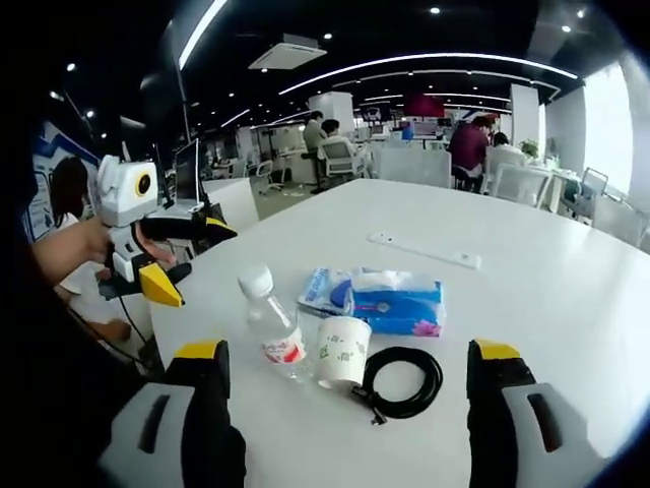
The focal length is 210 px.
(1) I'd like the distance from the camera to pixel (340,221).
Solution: 28.6 inches.
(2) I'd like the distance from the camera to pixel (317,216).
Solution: 31.2 inches.
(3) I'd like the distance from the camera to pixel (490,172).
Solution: 66.7 inches.
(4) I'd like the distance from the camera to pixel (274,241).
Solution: 25.6 inches.
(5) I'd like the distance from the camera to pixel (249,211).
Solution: 90.2 inches.
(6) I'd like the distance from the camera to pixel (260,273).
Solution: 7.7 inches.
